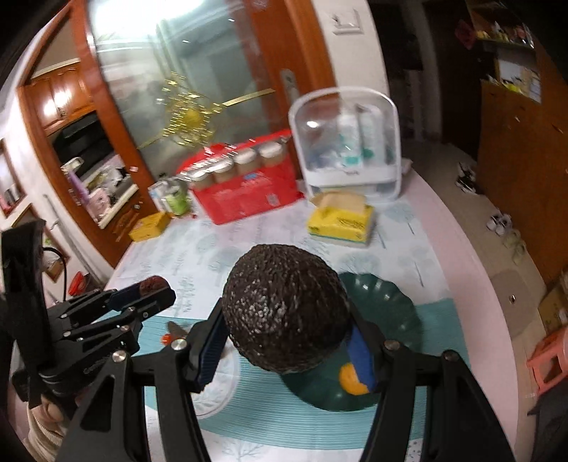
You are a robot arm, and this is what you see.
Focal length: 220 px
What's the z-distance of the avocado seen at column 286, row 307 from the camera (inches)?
3.2 inches.
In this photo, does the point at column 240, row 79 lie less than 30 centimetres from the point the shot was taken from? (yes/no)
No.
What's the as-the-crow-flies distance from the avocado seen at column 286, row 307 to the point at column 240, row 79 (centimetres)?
72.1 centimetres.
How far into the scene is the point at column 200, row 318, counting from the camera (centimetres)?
42.3 centimetres.
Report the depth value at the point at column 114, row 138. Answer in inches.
24.1 inches.
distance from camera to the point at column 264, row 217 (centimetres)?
62.1 centimetres.
